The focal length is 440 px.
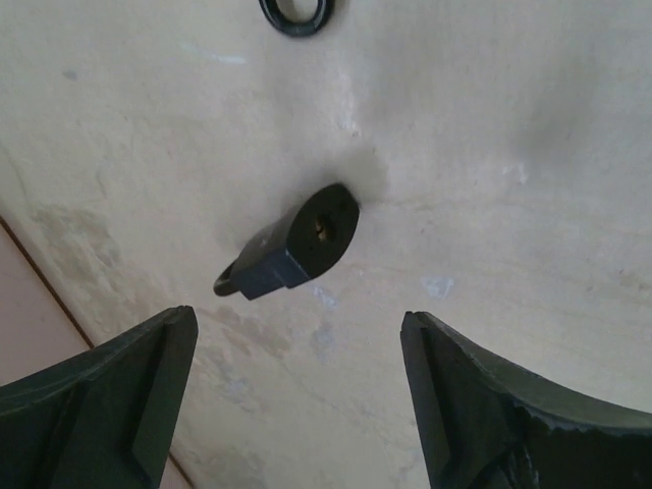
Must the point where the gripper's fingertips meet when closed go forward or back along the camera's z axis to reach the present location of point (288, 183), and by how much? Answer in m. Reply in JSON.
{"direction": "forward", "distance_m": 0.083}

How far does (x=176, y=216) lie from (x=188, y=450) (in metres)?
0.317

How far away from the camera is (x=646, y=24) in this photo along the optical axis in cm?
14.5

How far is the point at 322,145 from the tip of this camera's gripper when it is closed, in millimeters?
98

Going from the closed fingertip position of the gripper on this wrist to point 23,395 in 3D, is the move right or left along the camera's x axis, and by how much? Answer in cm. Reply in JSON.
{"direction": "left", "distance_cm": 4.3}

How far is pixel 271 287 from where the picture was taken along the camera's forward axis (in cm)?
19.8

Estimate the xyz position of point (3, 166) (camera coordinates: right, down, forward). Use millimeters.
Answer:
(-233, -56, 311)

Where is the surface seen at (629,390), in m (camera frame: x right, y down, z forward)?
(0.158, 0.076, 0.227)

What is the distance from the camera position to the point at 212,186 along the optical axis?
0.251 meters

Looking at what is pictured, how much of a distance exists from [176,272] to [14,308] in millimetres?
153

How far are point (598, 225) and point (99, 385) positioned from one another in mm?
194

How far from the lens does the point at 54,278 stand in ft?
1.219

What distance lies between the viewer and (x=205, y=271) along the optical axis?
0.294m

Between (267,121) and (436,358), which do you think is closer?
(436,358)

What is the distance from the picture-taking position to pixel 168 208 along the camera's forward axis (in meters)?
0.273

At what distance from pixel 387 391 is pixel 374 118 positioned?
0.187m

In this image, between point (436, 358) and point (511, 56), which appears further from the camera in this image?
point (511, 56)

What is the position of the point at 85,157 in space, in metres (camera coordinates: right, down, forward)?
(-0.153, -0.055, 0.276)

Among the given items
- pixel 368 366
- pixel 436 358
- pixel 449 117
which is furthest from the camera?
pixel 368 366

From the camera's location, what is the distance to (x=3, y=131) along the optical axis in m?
0.290

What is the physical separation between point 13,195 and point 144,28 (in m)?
0.200

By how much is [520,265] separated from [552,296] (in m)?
0.024

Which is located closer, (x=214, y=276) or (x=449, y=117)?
(x=449, y=117)

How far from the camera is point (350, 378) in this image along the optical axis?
0.993ft

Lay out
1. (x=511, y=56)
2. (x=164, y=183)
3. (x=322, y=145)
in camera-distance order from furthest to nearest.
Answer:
(x=164, y=183)
(x=322, y=145)
(x=511, y=56)

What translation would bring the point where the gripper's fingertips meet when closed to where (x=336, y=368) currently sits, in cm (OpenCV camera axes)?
(1.7, 6.0, 15.3)

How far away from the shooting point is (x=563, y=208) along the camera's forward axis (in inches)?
7.39
